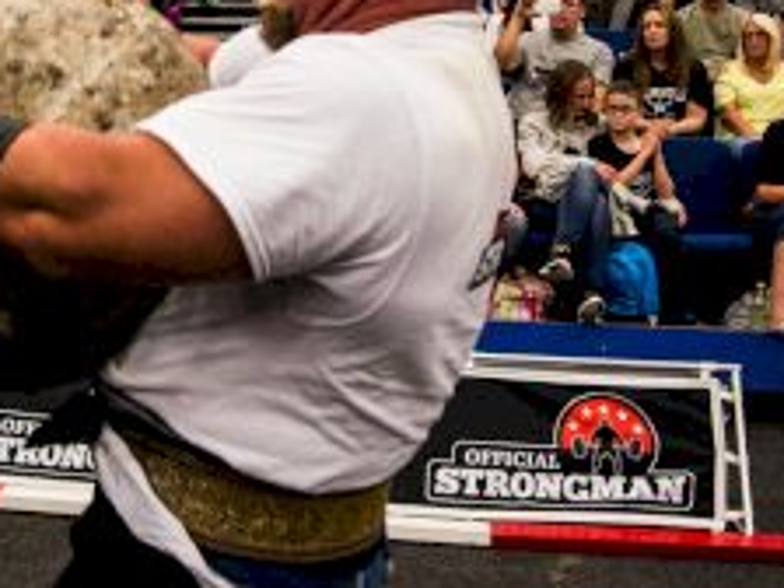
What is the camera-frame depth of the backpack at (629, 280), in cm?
629.7
